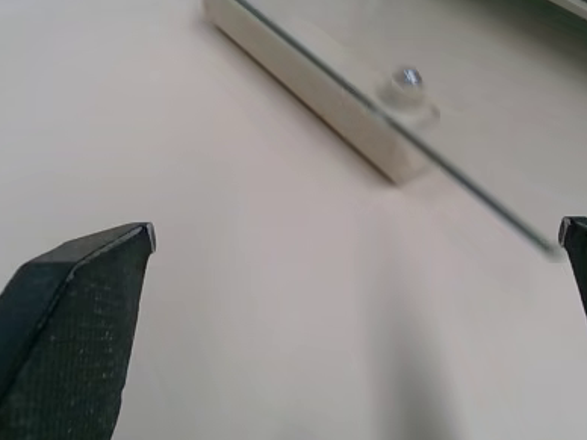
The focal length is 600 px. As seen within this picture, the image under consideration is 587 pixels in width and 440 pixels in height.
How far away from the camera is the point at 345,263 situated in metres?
0.174

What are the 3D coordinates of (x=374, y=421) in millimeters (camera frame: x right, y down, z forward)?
(19, 47, 141)

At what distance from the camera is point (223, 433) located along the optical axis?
0.136 meters

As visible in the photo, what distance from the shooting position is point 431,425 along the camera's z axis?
0.140 meters

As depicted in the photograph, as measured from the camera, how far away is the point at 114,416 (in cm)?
8.6

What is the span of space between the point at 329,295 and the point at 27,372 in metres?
0.108

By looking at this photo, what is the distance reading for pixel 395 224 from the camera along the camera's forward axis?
0.186m

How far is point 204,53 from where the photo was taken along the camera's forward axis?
9.91 inches

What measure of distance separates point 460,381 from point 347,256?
0.159ft

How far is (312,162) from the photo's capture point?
206 millimetres

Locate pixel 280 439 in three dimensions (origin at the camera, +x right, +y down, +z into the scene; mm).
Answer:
(-3, 49, 136)

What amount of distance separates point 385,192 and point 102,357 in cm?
13.0

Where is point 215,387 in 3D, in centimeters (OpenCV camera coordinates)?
(-1.8, 3.9, 14.3)

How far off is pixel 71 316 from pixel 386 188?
0.452 ft

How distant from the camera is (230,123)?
221 mm

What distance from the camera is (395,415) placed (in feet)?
0.465
